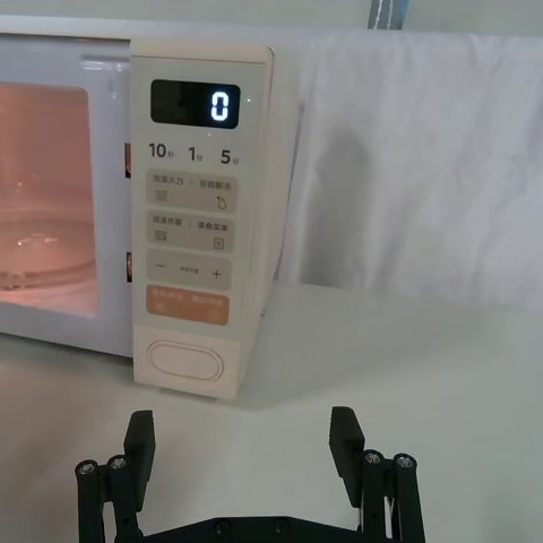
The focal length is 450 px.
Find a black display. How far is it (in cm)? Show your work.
Position in the image: (180, 102)
Opposite edges: (151, 100), (239, 107)
Apparent size = sqrt((239 - 151)^2 + (107 - 100)^2) = 88 px
Actual size: about 5.1 cm
Depth = focal length * actual size / apparent size = 450 * 5.1 / 88 = 26.1 cm
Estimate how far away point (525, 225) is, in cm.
57.3
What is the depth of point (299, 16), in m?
0.700
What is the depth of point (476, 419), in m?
0.354
